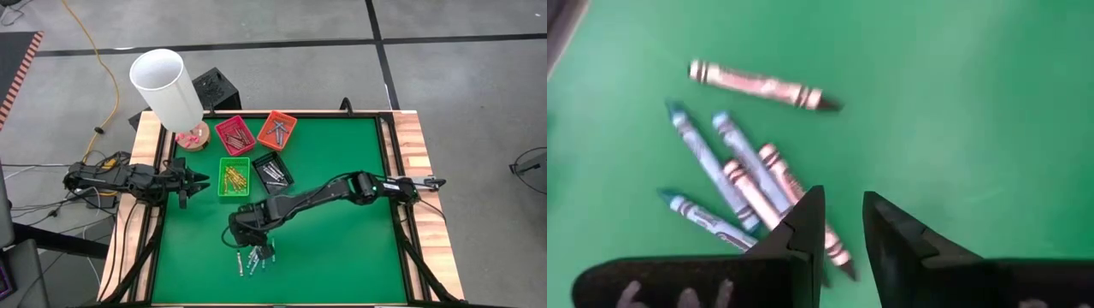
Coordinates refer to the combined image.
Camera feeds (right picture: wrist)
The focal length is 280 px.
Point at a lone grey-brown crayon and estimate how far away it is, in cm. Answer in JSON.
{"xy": [763, 83], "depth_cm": 15.9}
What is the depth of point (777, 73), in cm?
16.3
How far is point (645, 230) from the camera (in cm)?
16.3
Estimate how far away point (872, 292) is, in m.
0.156
